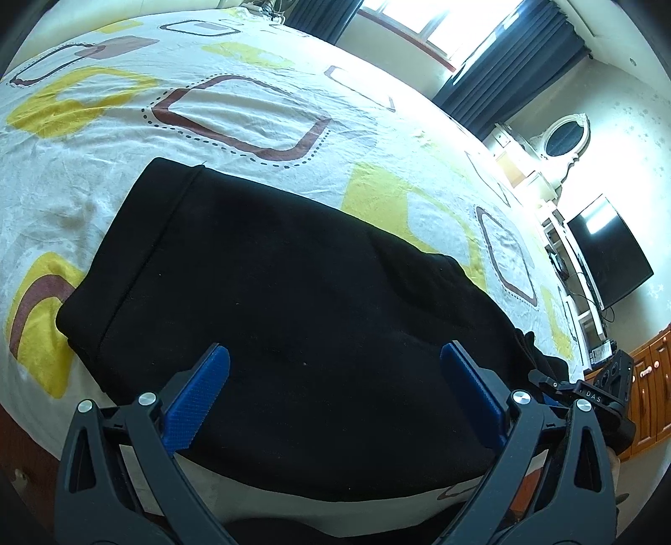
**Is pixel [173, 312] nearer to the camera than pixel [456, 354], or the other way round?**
Pixel [456, 354].

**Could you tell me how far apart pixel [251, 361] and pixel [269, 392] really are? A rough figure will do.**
Approximately 2cm.

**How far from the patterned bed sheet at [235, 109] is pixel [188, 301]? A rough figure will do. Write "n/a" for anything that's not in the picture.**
Approximately 27cm.

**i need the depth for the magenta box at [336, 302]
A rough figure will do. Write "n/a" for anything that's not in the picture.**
n/a

